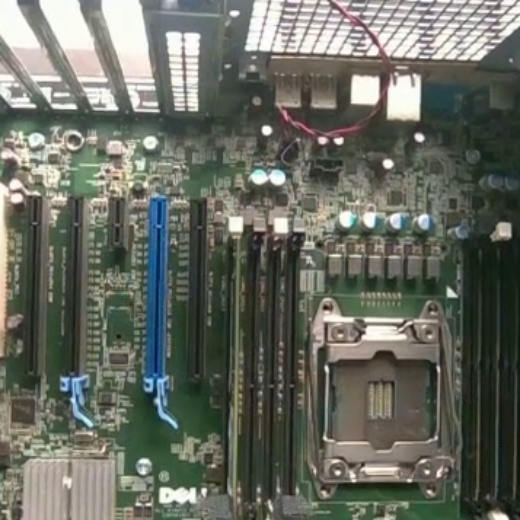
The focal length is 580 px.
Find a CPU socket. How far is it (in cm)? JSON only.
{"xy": [379, 392], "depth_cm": 29.7}
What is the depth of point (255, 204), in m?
0.299
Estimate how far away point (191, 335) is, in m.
0.292
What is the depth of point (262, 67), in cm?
27.5
